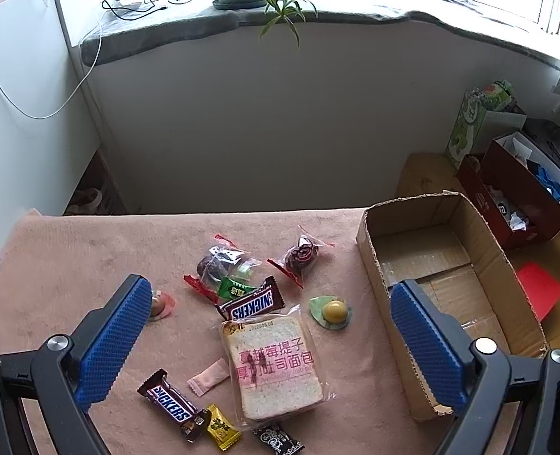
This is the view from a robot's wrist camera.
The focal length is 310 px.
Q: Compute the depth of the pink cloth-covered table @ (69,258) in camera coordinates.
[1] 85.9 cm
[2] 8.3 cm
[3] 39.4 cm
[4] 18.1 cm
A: [3] 39.4 cm
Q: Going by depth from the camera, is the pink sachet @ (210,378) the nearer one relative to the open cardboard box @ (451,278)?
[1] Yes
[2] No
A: [1] Yes
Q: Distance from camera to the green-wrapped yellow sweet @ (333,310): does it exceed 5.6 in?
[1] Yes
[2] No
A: [1] Yes
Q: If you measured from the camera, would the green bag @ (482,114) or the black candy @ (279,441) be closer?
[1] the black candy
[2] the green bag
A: [1] the black candy
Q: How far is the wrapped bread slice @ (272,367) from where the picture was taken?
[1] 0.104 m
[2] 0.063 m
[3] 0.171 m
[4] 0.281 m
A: [4] 0.281 m
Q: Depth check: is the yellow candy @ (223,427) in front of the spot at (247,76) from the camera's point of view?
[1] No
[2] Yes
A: [2] Yes
